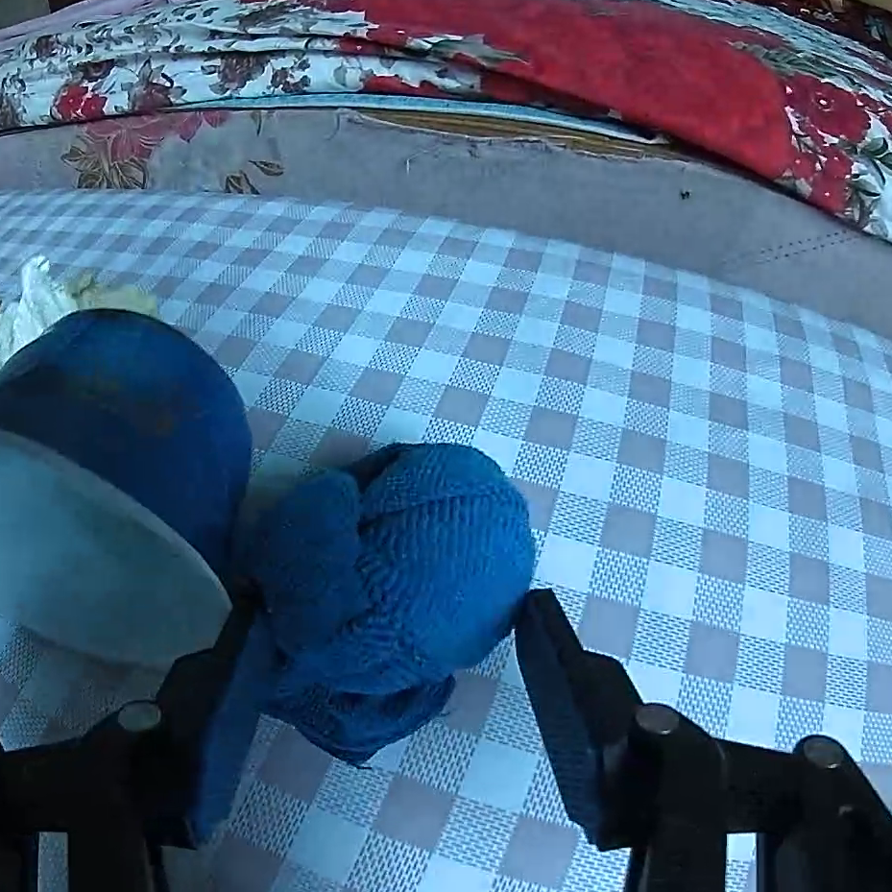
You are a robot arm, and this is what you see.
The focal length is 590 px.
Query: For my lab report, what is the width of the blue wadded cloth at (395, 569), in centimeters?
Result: roughly 4.8 cm
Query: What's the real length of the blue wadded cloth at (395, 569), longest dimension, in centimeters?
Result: roughly 6.9 cm
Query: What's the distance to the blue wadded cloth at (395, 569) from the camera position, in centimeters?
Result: roughly 10.1 cm
